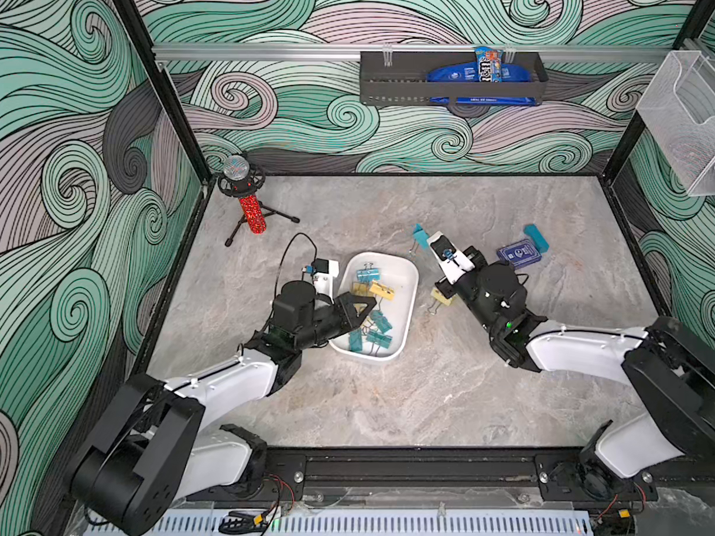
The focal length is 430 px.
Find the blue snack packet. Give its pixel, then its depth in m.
(489, 59), 0.921 m
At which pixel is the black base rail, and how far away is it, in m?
(274, 474), 0.743 m
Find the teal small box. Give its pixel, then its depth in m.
(540, 243), 1.066 m
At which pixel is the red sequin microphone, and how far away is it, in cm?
(240, 179), 87.6 cm
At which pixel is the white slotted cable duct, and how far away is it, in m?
(178, 524), 0.710 m
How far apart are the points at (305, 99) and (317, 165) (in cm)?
21.9
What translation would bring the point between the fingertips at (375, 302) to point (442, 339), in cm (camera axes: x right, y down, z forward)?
14.3, 9.5, 7.2
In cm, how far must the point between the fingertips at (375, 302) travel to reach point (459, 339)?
21.7
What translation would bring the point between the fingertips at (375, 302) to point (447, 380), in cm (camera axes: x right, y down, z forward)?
14.7, 16.2, 1.5
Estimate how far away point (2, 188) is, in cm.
62.1
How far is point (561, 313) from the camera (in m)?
0.972
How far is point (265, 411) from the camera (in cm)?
82.3
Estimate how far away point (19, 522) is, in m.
0.644
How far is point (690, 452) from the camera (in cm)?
45.8
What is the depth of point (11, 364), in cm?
63.3
